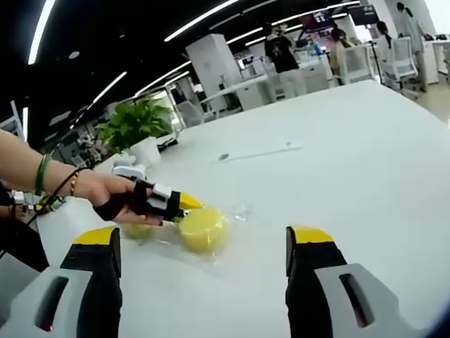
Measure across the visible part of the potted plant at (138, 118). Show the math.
Actual size ≈ 26.8 cm
Edge pixels: (125, 150), (147, 98)
Size in the image = √((147 - 125)² + (150 - 98)²) = 56 px
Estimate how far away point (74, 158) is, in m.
5.223
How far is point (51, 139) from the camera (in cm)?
483.7
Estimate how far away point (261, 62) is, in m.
5.164
